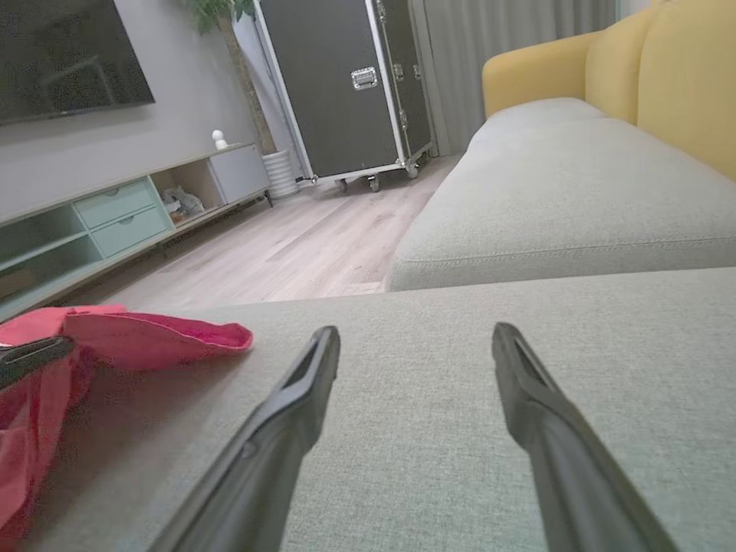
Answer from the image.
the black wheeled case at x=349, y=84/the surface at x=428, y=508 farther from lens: the black wheeled case at x=349, y=84
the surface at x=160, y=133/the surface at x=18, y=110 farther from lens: the surface at x=160, y=133
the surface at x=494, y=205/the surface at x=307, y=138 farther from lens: the surface at x=307, y=138
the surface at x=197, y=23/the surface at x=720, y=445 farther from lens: the surface at x=197, y=23
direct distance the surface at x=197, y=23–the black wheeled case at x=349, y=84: 1.5m
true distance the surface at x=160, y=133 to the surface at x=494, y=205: 2.7m
